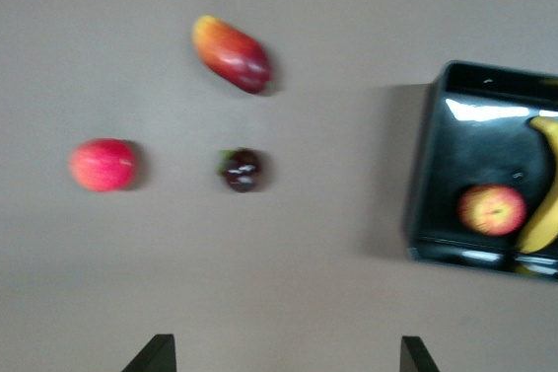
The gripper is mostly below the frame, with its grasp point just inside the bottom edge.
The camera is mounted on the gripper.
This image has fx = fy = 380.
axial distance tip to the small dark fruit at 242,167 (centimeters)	35.9
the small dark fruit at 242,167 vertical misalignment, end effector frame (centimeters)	9.0 up
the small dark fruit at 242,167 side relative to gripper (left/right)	left
